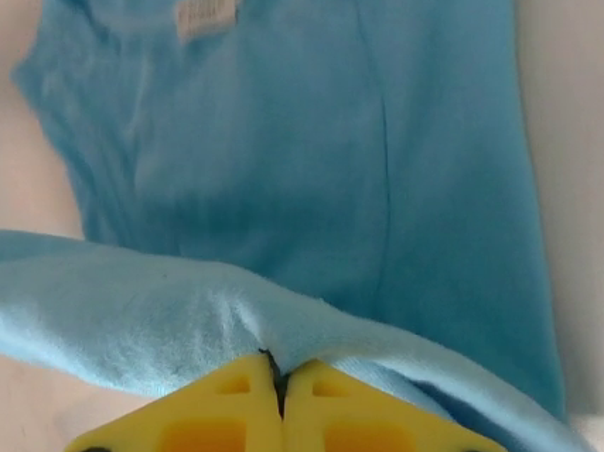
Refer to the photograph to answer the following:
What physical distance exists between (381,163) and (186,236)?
124 mm

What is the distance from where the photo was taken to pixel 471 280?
203 millimetres

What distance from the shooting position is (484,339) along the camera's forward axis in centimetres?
20.5

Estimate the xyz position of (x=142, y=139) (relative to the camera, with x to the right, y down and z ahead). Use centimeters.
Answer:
(-8.5, -4.6, 28.9)

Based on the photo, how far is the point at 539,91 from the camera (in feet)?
0.56

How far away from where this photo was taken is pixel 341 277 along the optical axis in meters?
0.23

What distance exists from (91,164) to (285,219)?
14.6 cm

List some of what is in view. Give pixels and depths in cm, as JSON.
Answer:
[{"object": "t-shirt", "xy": [323, 130], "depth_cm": 22.2}]

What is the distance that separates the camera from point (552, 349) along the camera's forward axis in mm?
194

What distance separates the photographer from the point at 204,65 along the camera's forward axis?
0.25 meters

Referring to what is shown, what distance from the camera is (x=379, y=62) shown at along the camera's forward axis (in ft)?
0.65

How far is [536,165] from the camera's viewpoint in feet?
0.59

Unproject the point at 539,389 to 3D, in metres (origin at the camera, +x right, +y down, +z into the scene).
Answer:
(0.082, 0.056, 0.198)

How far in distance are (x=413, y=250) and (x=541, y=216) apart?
48mm

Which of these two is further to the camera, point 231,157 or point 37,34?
point 37,34

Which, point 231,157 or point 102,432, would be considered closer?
point 102,432

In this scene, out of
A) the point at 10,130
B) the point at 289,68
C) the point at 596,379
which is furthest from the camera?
the point at 10,130

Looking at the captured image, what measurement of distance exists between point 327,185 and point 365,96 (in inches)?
1.62
